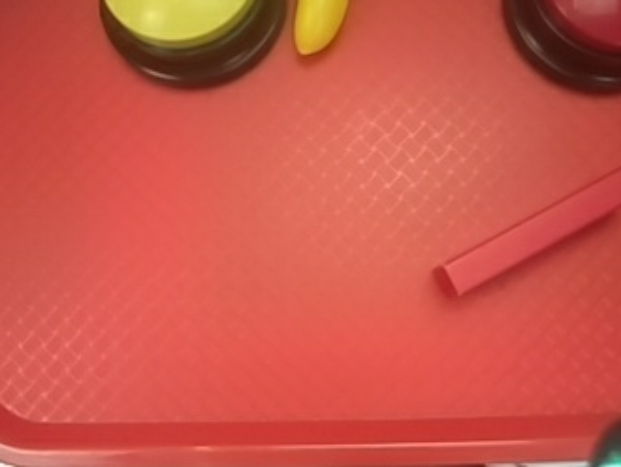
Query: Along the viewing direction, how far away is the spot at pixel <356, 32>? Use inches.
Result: 11.9 in
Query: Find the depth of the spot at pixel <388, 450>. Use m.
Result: 0.261 m
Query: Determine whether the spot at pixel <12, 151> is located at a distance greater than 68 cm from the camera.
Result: no
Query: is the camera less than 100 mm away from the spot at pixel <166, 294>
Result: no
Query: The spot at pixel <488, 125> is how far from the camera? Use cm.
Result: 29.2 cm
